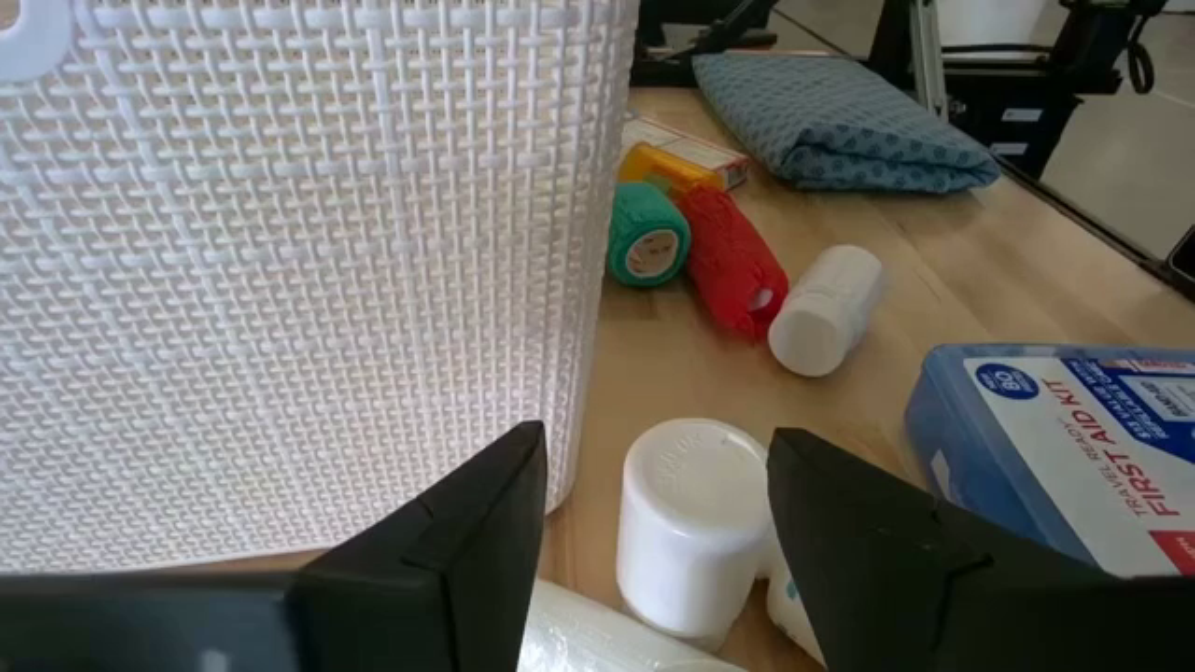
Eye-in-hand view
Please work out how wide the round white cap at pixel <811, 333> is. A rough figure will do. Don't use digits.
Four centimetres.
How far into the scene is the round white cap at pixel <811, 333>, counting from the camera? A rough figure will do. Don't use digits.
Twenty-nine centimetres.
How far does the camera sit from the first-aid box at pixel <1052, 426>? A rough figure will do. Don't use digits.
Twenty-one centimetres.
